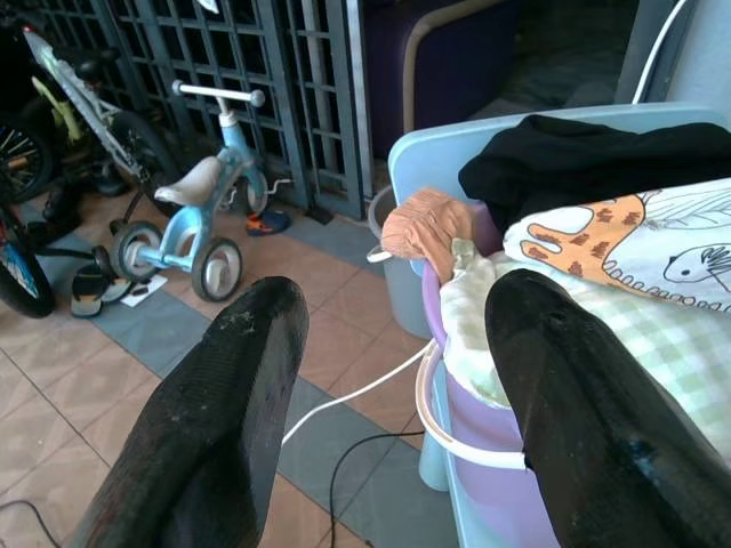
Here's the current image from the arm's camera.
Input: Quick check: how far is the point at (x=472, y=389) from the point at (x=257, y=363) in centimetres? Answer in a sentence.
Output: The point at (x=257, y=363) lies at a distance from the point at (x=472, y=389) of about 24.2 cm.
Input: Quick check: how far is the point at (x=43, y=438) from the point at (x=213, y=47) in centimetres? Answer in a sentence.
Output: The point at (x=213, y=47) lies at a distance from the point at (x=43, y=438) of about 112.3 cm.
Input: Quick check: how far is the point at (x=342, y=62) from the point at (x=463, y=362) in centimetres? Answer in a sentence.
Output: The point at (x=463, y=362) lies at a distance from the point at (x=342, y=62) of about 109.6 cm.
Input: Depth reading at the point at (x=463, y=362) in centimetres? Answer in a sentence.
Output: From the viewpoint of this photo, the point at (x=463, y=362) is 29.5 cm away.
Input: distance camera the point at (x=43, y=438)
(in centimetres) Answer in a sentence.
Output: The distance from the camera to the point at (x=43, y=438) is 98.8 cm.
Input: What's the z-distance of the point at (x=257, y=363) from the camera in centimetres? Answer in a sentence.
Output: The image puts the point at (x=257, y=363) at a depth of 6.8 cm.
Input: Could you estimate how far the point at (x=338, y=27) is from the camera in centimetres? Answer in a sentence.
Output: The camera sees the point at (x=338, y=27) at a depth of 116.3 cm.
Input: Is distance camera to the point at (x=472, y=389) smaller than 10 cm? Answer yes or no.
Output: no
